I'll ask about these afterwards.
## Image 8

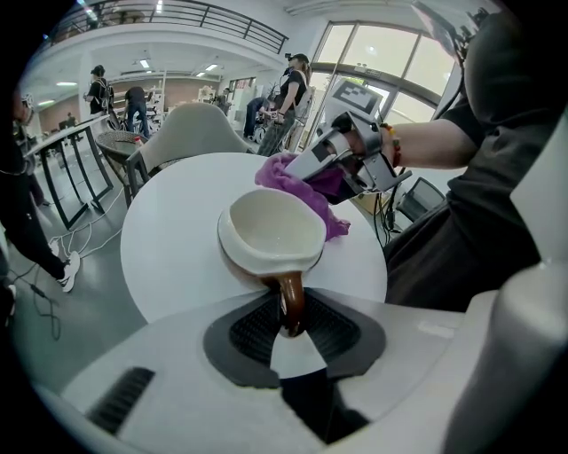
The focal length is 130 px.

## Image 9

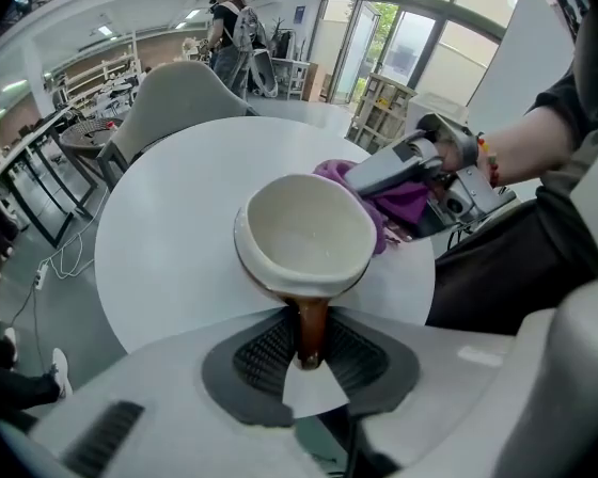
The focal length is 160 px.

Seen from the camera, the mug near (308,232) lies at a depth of 12.9cm.
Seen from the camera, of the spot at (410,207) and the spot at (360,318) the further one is the spot at (410,207).
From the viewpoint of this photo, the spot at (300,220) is 12.8cm away.
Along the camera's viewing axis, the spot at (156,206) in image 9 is 14.7cm out.
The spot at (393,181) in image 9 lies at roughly 13.8cm from the camera.
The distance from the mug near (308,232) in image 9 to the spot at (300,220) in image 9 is 1.1cm.
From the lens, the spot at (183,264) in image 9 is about 13.3cm away.
